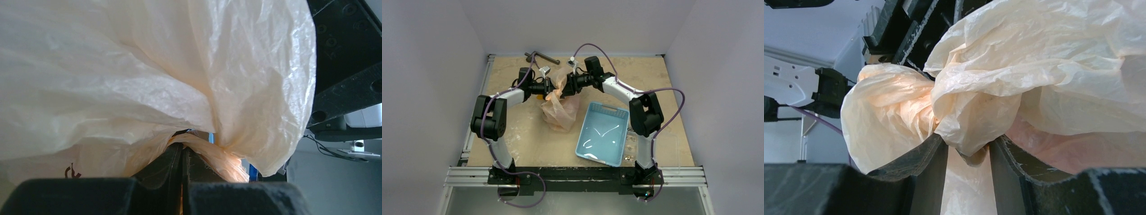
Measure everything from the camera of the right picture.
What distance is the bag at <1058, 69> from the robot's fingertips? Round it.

3 inches.

